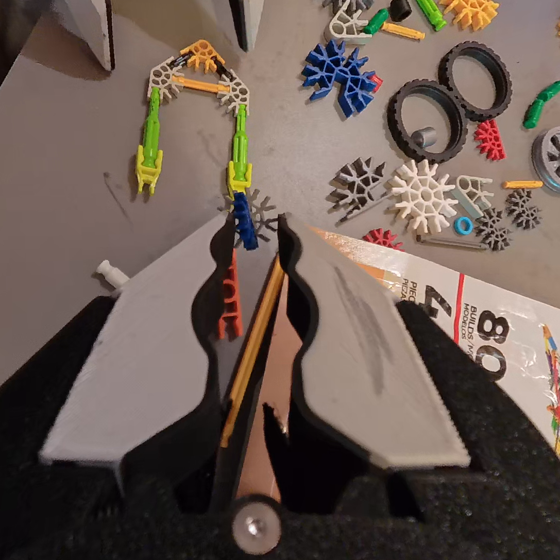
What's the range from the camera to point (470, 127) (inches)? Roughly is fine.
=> about 9 inches
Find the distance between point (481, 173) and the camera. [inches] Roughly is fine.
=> about 9 inches
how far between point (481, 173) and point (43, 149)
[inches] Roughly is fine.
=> about 8 inches
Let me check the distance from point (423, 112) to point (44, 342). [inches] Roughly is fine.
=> about 8 inches
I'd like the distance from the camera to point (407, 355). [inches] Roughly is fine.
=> about 3 inches
